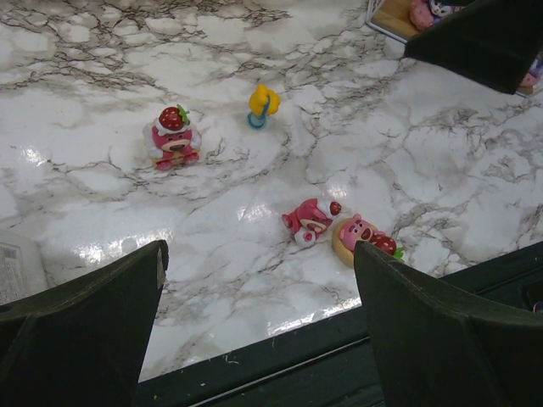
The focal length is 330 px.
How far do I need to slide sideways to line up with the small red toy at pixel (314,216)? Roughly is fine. 46 mm right
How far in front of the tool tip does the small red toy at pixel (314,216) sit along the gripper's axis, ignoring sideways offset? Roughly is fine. 120 mm
